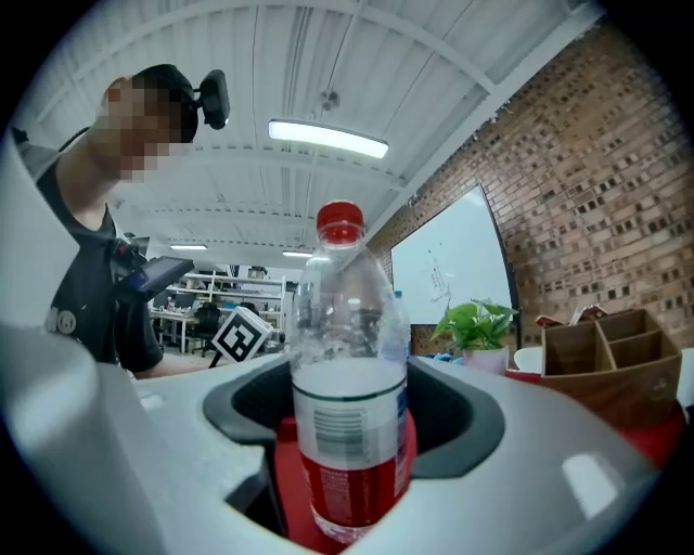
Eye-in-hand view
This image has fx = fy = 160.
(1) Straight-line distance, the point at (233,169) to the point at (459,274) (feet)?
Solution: As the crow flies, the point at (233,169) to the point at (459,274) is 10.7 ft.
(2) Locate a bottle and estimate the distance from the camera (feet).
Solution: (349,401), 0.2 ft
